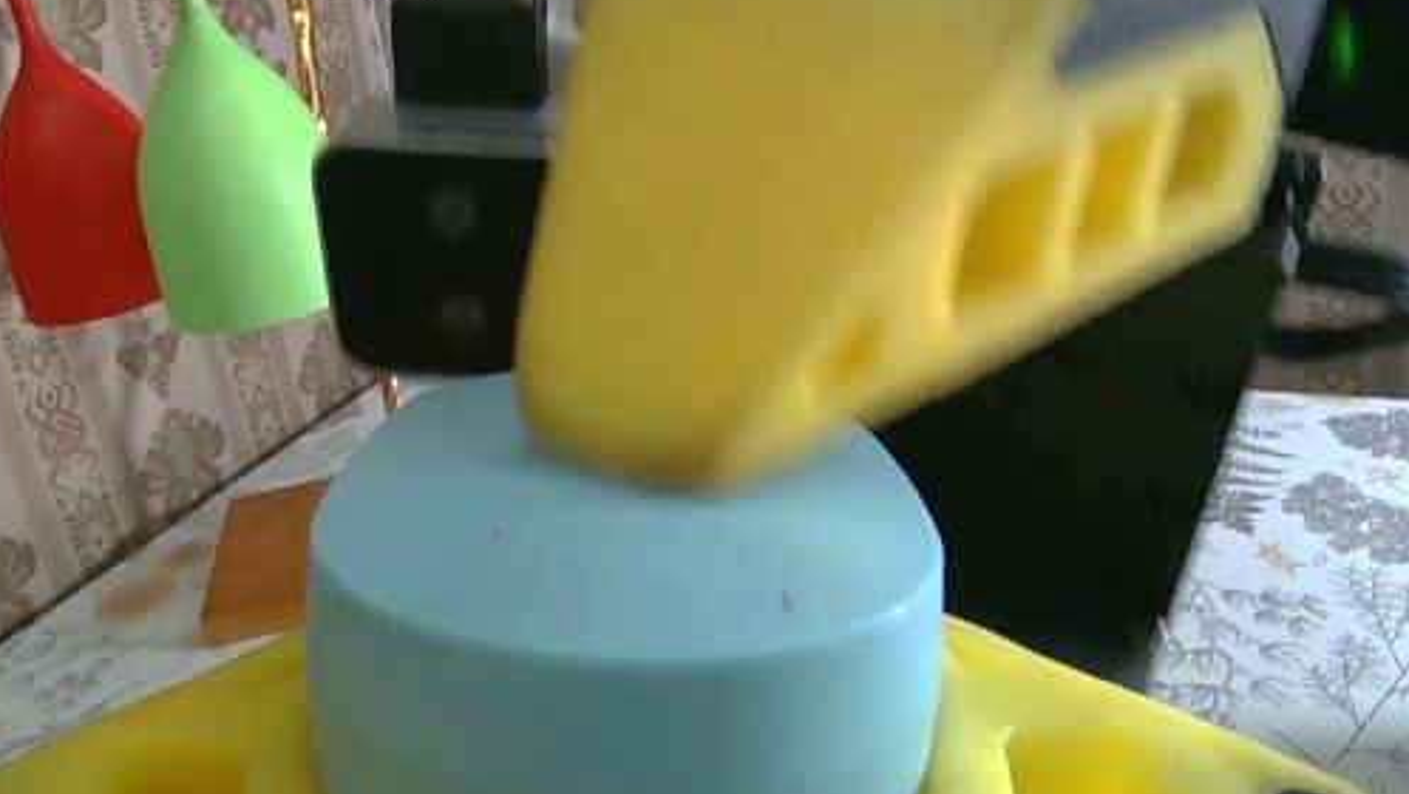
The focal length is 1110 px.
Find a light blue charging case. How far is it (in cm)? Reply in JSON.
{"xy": [622, 718], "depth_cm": 5.4}
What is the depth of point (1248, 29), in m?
0.08
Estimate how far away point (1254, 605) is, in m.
0.45
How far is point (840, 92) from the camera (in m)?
0.07
